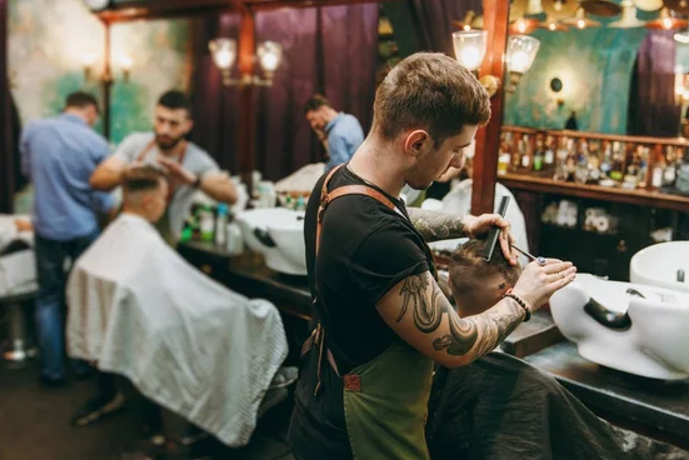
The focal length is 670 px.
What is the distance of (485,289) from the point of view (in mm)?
1626

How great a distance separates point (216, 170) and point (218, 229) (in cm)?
36

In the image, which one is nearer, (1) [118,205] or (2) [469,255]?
(2) [469,255]

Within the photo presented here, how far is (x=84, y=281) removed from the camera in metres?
2.75

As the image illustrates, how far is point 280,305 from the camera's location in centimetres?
300

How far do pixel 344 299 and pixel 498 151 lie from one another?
4.55 ft

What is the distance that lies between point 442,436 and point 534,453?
8.6 inches

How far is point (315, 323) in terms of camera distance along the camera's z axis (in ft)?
5.63

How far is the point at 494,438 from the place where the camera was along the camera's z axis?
4.76 ft

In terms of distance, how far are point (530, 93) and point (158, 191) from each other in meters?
1.70

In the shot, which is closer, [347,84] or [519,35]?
[519,35]

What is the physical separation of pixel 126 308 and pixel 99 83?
2.57 meters

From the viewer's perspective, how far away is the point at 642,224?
7.27ft

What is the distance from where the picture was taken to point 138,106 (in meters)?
4.46

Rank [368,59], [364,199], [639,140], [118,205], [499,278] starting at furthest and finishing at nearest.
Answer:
[118,205] > [368,59] > [639,140] > [499,278] > [364,199]

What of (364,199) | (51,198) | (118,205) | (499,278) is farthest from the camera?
(118,205)

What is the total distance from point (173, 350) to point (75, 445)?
0.92m

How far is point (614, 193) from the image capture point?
7.48 ft

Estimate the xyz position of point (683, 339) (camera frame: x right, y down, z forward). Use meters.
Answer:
(0.85, 0.28, 1.70)

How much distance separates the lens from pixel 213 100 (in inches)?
154

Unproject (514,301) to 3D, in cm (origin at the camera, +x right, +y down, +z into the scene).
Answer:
(35, 15, 139)

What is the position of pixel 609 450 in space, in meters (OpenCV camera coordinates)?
(0.58, 0.49, 1.48)

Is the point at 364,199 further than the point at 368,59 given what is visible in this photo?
No
